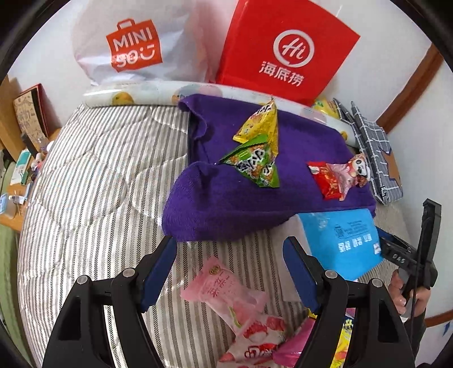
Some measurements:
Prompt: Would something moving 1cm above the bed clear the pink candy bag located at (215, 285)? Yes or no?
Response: No.

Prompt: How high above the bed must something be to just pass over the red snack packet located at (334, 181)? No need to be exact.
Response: 6cm.

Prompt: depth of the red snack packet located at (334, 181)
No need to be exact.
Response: 25cm.

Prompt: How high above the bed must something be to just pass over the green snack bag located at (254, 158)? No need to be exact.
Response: 6cm.

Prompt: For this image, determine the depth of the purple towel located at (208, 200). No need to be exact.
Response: 19cm.

